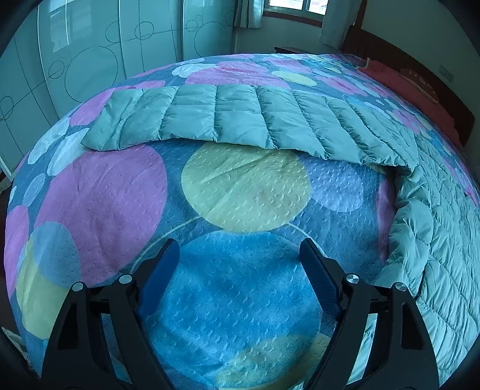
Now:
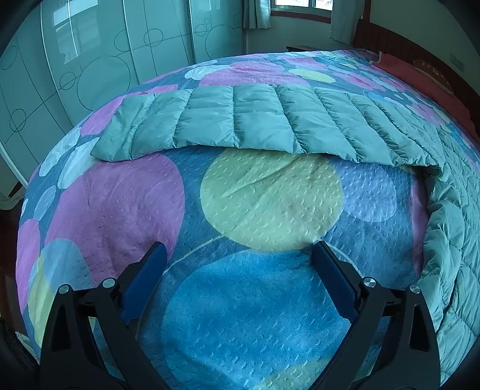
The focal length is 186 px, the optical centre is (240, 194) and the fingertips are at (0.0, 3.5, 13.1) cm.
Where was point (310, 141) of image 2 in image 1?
[282, 138]
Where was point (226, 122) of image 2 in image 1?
[207, 118]
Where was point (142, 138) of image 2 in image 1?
[130, 130]
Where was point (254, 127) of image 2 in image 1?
[232, 123]
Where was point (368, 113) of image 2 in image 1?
[342, 116]
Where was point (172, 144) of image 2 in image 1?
[157, 136]
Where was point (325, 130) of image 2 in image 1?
[297, 130]
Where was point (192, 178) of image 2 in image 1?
[174, 167]
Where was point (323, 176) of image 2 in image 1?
[292, 171]
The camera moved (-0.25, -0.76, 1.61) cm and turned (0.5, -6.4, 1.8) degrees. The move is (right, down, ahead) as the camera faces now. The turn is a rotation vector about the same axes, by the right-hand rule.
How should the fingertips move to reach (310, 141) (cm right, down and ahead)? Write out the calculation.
In image 1: (282, 138)
Lens distortion: small
Without the rotation = (282, 138) rotated by (-0.5, 6.4, -1.8) degrees = (303, 136)
Parallax in x = 303 − 310 = -7 px, too small to triangulate
Depth by eye ≈ 14.0 cm
Right of the camera ≈ 5.7 cm
Down from the camera ≈ -4.3 cm
Offset = (right, down, depth) − fingertips = (5.7, -4.3, 14.0) − (0.0, 3.5, 13.1) = (5.7, -7.8, 0.9) cm
If I closed now, would that point be between the fingertips? no
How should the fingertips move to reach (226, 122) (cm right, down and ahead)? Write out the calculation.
In image 1: (207, 118)
Lens distortion: small
Without the rotation = (207, 118) rotated by (-0.5, 6.4, -1.8) degrees = (226, 122)
Parallax in x = 226 − 226 = 0 px, too small to triangulate
Depth by eye ≈ 15.7 cm
Right of the camera ≈ -1.2 cm
Down from the camera ≈ -6.4 cm
Offset = (right, down, depth) − fingertips = (-1.2, -6.4, 15.7) − (0.0, 3.5, 13.1) = (-1.2, -9.9, 2.6) cm
If I closed now, would that point be between the fingertips? no
